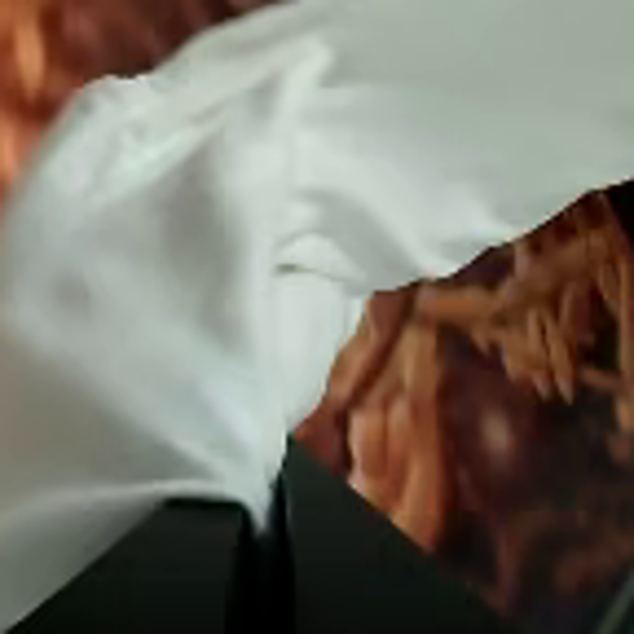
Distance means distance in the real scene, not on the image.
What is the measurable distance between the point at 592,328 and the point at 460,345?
16.4 cm

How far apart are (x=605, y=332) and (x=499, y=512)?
8.67 inches

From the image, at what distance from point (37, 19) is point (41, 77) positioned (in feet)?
0.132

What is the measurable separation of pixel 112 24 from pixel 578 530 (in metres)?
0.494

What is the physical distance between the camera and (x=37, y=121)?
1.983 ft

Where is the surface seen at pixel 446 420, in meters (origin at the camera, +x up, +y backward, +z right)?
(-0.073, -0.747, 0.091)

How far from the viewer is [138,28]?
0.670 m

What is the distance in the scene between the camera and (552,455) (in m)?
0.808

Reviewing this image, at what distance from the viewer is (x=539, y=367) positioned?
2.718ft

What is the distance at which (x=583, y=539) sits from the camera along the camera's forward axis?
31.55 inches

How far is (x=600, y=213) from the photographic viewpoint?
0.951 meters

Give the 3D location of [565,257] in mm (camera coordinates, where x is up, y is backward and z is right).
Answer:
(50, -896, 207)

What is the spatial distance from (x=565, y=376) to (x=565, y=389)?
0.011m

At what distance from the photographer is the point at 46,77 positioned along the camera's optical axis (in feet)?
2.029

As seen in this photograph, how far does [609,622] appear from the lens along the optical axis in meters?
0.792

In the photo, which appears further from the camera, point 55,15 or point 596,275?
point 596,275

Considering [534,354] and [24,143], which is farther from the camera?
[534,354]

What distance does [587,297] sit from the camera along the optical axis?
0.898 m

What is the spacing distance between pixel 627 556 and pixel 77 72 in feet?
1.790

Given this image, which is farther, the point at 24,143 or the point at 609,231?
the point at 609,231

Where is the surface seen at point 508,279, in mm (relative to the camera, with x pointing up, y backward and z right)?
(29, -838, 150)
